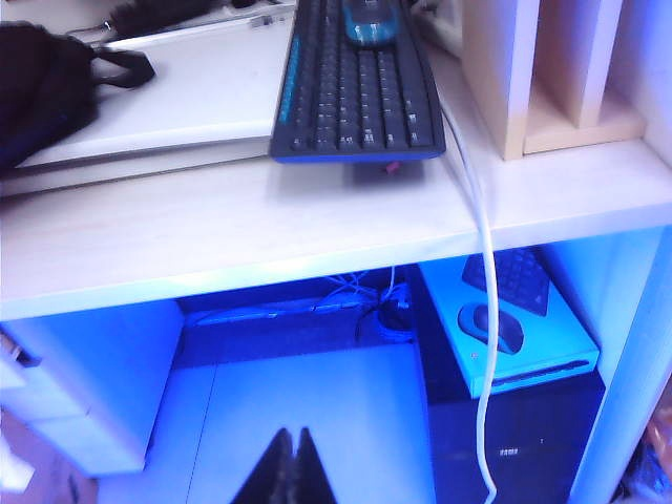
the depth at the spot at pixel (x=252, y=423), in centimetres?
111.5 centimetres.
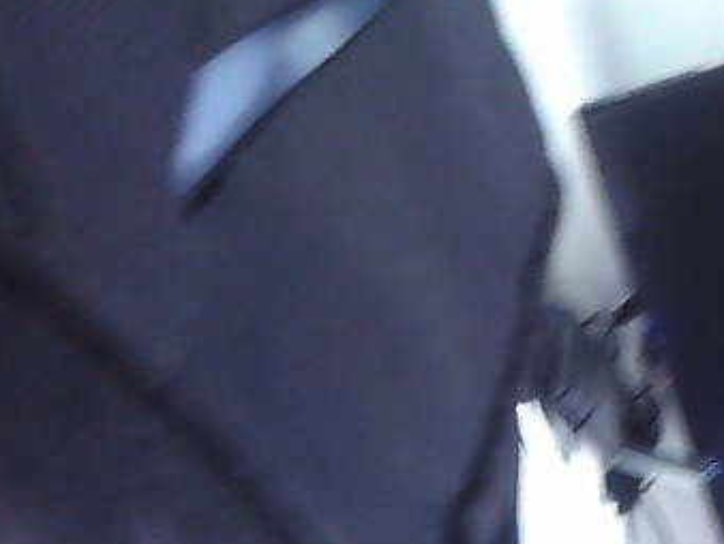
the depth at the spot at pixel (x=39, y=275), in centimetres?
15.4 centimetres.
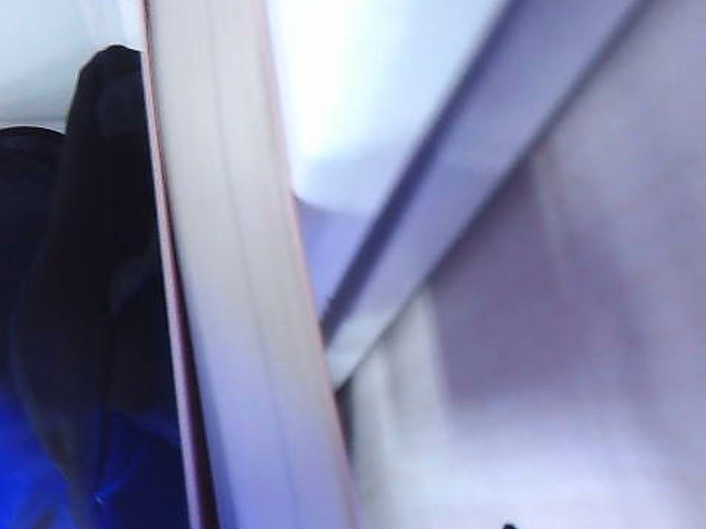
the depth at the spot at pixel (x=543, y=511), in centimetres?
15.3 centimetres.
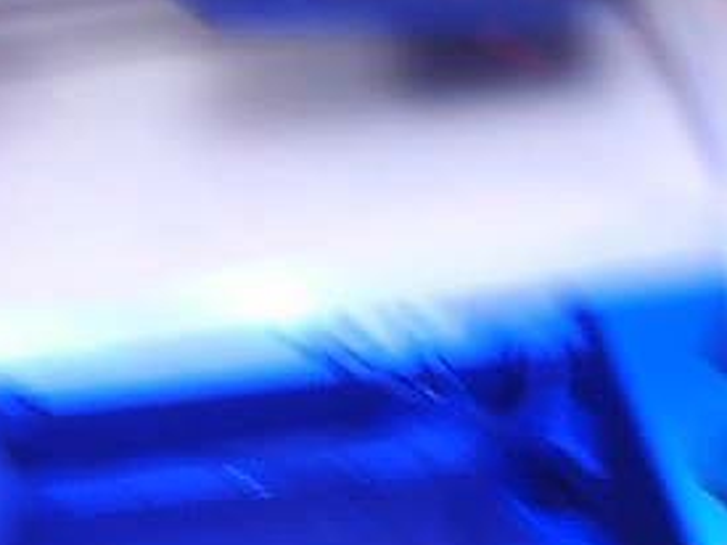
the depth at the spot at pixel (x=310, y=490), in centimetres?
131.7 centimetres.
